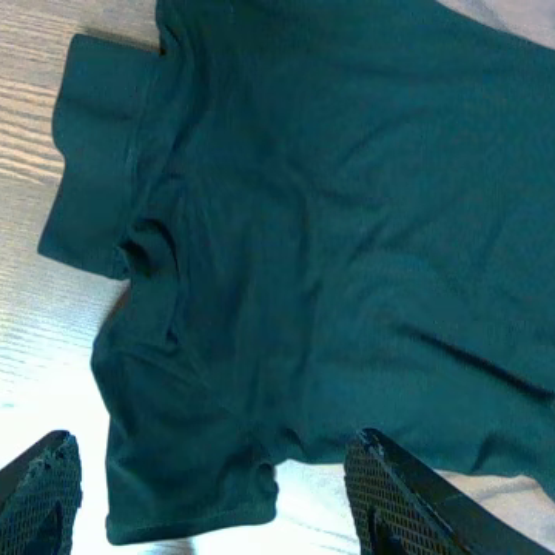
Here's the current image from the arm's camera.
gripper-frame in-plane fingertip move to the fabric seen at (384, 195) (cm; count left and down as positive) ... [-15.2, 5.8]
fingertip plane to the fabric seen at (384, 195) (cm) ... 36.3
